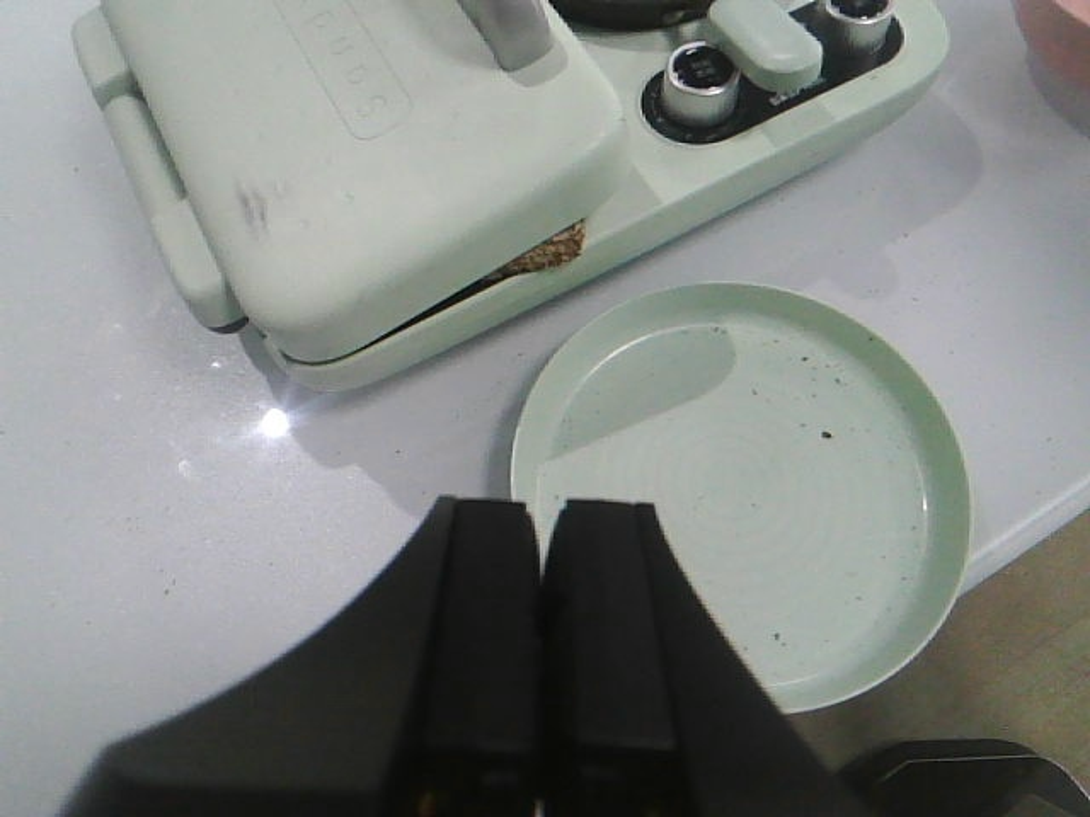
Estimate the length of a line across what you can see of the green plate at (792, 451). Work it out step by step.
Actual size ≈ 18.4 cm
Edge pixels: (569, 341), (950, 605)
Apparent size = √((950 - 569)² + (605 - 341)²) = 464 px
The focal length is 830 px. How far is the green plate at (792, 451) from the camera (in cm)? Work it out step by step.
Depth = focal length · actual size / apparent size = 830 · 18.4 / 464 = 32.9 cm
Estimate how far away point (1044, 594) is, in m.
1.116
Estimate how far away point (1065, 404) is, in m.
0.371
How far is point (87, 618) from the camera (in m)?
0.349
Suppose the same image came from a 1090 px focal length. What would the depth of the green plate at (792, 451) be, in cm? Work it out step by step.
Depth = focal length · actual size / apparent size = 1090 · 18.4 / 464 = 43.2 cm
